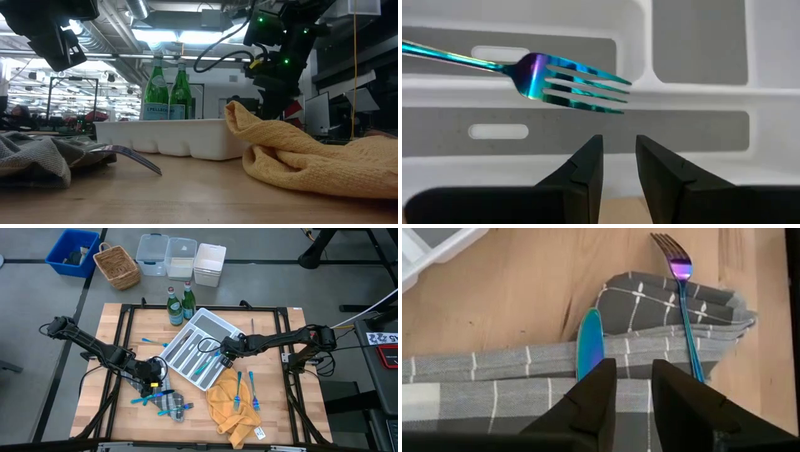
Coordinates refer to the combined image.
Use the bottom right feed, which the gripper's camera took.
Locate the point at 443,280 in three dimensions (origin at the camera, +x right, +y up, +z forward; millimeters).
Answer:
(-105, 40, 202)

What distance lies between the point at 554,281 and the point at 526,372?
7.4 cm

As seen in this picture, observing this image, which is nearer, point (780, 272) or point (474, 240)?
point (474, 240)

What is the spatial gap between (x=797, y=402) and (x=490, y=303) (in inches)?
11.44

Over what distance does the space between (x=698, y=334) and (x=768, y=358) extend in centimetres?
9.6

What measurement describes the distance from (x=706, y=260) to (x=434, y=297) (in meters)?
0.23

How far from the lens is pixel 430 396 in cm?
18.2

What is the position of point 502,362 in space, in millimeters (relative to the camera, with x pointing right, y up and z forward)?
(-63, -14, 198)

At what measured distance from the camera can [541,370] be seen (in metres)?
0.20

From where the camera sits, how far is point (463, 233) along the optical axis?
16.9 centimetres

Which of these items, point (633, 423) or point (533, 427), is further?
point (633, 423)

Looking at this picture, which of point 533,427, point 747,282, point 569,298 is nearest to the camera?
point 533,427

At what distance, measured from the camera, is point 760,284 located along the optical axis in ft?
1.01

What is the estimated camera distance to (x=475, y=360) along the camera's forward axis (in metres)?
0.20

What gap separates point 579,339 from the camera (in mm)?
201

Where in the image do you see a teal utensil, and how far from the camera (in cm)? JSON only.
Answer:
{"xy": [590, 340], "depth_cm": 20.1}

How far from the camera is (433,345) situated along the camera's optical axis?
0.19 meters

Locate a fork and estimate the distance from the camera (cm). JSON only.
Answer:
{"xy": [681, 288], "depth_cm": 25.1}

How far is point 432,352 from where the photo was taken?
0.19 m

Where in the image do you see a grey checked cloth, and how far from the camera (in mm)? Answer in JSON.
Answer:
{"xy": [480, 385], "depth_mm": 191}
